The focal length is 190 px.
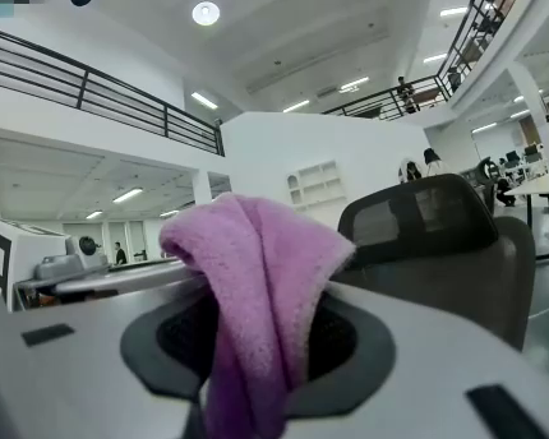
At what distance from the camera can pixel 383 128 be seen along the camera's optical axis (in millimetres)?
2784

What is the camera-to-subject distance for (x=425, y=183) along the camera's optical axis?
330 millimetres

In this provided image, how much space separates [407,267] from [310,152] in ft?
10.313

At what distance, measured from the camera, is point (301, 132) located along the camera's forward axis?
3.235 meters

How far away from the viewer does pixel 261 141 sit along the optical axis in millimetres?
3587

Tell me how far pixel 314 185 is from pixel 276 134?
1254 mm

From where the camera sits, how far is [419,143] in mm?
2655

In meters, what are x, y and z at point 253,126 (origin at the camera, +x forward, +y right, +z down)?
(3.631, -0.429, -1.886)

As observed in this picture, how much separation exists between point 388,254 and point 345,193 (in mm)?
2844

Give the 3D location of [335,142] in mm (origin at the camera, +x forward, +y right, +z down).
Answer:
(3046, 1054, -1290)

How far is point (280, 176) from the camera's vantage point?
3465 millimetres

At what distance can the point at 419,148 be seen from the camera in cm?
266.6

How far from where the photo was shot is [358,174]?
298.0 centimetres

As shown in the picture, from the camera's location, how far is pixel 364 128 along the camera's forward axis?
113.11 inches

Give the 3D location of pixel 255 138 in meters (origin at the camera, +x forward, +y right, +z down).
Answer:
(3.632, -0.370, -1.622)

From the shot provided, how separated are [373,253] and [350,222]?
84 millimetres
